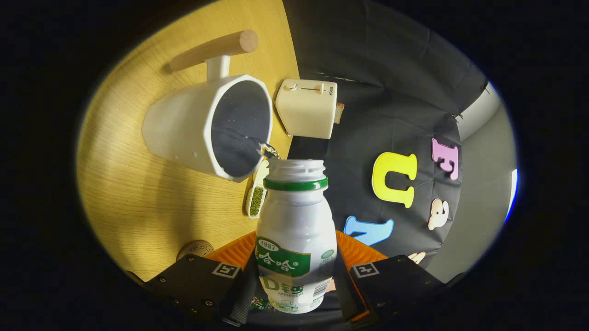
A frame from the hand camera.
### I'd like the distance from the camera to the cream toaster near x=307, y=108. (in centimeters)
39.2 centimetres.

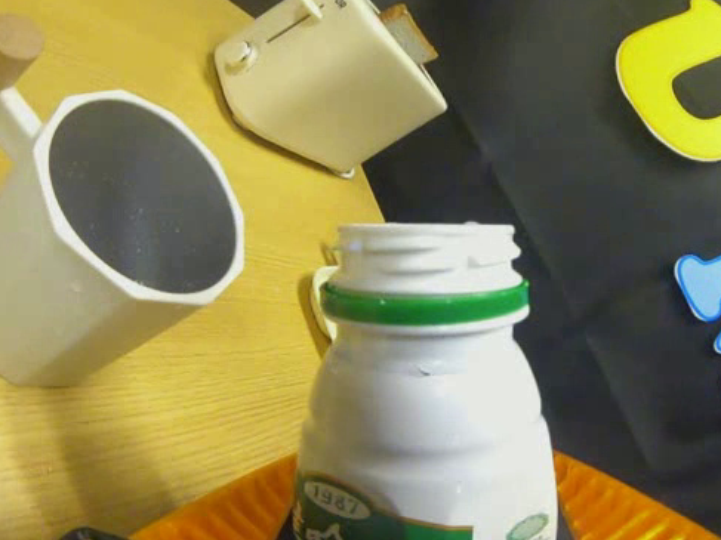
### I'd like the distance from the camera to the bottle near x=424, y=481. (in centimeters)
8.0 centimetres.

